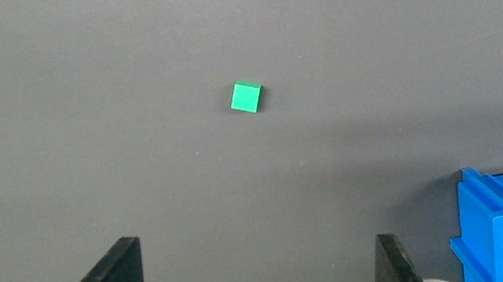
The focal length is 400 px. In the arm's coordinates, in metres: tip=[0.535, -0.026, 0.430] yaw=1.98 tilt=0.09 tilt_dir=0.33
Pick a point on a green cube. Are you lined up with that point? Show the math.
Green cube: at (246, 97)
Where the gripper would land: (280, 99)
Error right in the image ≈ -0.046 m
Error up in the image ≈ 0.009 m
Image right, in the arm's axes = (cos(yaw), sin(yaw)) = (cos(1.98), sin(1.98)) = (-0.398, 0.917)
Image up, in the arm's axes = (-sin(yaw), cos(yaw)) = (-0.917, -0.398)
Move = error right · image right + error up · image up = -0.046 · (-0.398, 0.917) + 0.009 · (-0.917, -0.398) = (0.010, -0.046) m
New position = tip + move = (0.535, -0.026) + (0.010, -0.046) = (0.545, -0.072) m
Length of the move = √(0.010² + (-0.046)²) = 0.047 m
Lined up (within 0.02 m)? 0.047 ≥ 0.02, so no
